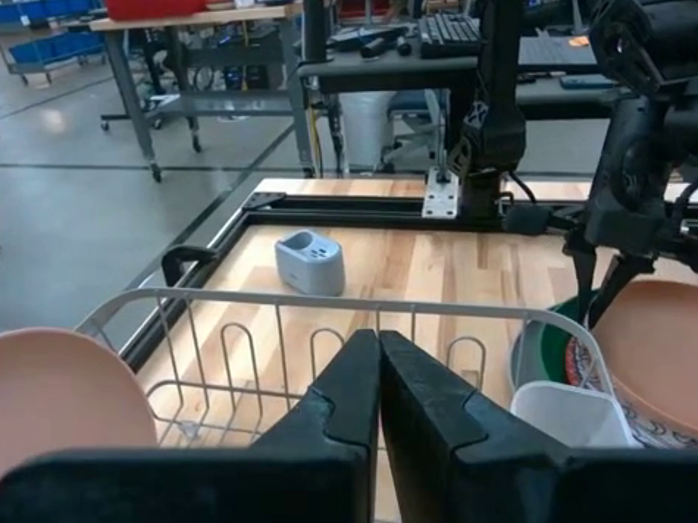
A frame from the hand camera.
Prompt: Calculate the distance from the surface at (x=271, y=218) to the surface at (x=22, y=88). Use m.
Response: Approx. 6.007 m.

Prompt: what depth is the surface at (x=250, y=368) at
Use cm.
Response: Approx. 50.3 cm.

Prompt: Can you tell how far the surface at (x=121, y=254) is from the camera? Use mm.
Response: Approx. 2356 mm.

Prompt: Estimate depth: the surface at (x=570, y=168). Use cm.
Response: Approx. 271.5 cm.

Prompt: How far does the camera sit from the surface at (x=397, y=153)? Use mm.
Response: Approx. 3066 mm.

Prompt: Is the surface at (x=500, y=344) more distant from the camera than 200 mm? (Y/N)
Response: Y.

